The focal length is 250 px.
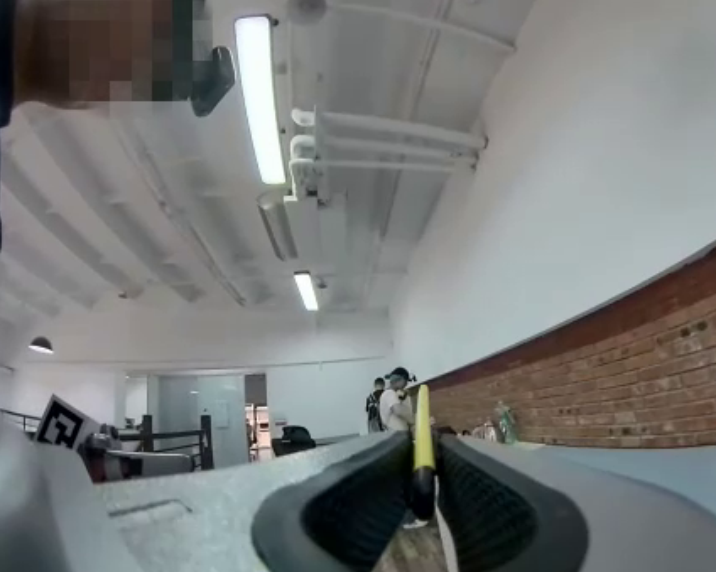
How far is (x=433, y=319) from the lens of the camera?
261.9 cm

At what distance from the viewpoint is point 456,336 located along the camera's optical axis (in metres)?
2.052

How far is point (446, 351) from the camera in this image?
7.429 feet

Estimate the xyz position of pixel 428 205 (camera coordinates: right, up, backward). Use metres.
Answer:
(0.681, 0.834, -2.492)

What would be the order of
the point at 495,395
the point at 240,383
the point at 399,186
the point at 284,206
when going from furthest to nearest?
the point at 240,383, the point at 399,186, the point at 284,206, the point at 495,395

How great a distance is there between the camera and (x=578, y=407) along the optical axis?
87.9 centimetres

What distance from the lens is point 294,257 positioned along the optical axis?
107.67 inches

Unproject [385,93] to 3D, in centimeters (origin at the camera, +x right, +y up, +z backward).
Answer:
(13.5, 141.6, -168.1)

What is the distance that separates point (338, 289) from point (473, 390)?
2700 millimetres

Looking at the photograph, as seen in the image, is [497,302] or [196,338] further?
[196,338]

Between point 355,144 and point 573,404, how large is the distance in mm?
1988

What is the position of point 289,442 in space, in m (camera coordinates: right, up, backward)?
(-0.664, -1.362, -2.080)

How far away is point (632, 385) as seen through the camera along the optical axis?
1.997ft

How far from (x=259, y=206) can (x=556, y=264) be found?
2.154 m

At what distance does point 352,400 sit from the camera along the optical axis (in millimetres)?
4158

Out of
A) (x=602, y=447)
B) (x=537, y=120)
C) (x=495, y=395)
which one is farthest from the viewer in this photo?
(x=495, y=395)

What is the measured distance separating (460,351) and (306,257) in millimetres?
1766

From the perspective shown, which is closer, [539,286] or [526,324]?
[539,286]

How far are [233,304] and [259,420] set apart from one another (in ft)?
7.110

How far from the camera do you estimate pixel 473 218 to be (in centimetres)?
173.5

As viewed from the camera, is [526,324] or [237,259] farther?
[237,259]

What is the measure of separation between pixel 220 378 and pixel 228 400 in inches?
17.37

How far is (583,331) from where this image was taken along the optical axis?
35.43 inches
